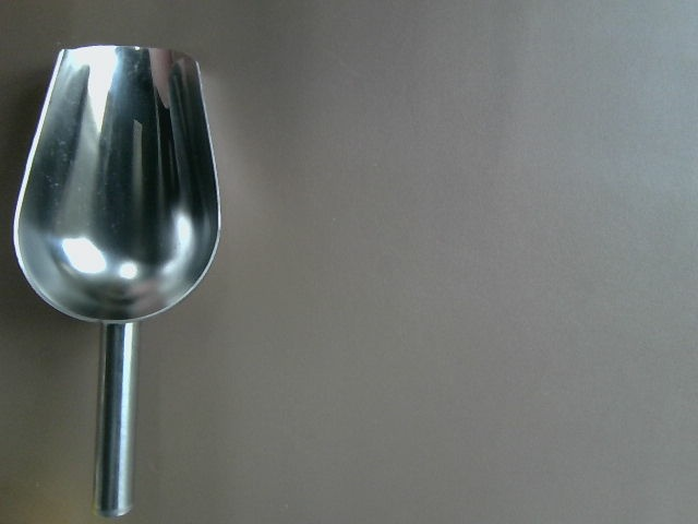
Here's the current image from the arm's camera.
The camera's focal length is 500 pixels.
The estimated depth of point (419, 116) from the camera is 0.30 m.
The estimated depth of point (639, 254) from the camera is 0.32 m.
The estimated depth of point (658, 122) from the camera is 0.31 m.
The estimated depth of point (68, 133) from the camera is 0.26 m.
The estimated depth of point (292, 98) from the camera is 0.29 m.
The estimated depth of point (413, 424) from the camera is 0.31 m.
